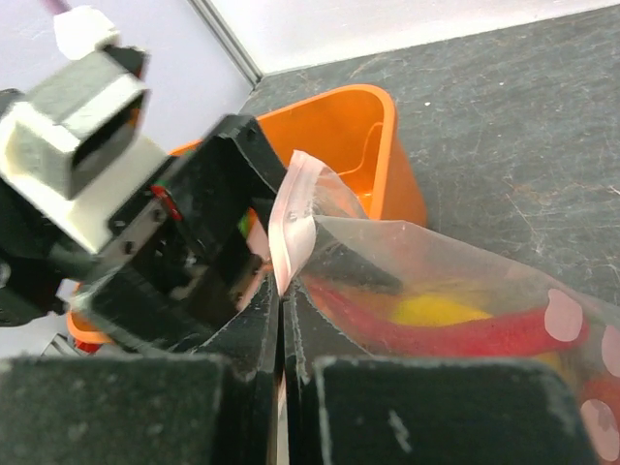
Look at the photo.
**What depth does the camera see point x=338, y=53 at? Measure in cm.**
83.5 centimeters

**Depth to point x=253, y=87, please. Measure in cm.**
103.4 centimeters

**Distance of point x=75, y=40 from the lens? Measure in cm.**
14.2 centimeters

**How far apart are point x=114, y=214 and point x=201, y=241 in real space, point to point? Measure in cm.**
4.1 centimeters

**Which has the larger depth value, point x=122, y=97 or point x=201, y=241?**
Point x=201, y=241

**Quick one: point x=37, y=46 nearer the lens than point x=114, y=214? Reply YES or NO.**
NO

**what's the real distance point x=253, y=87 to point x=122, y=97
Measure in cm.**
95.3 centimeters

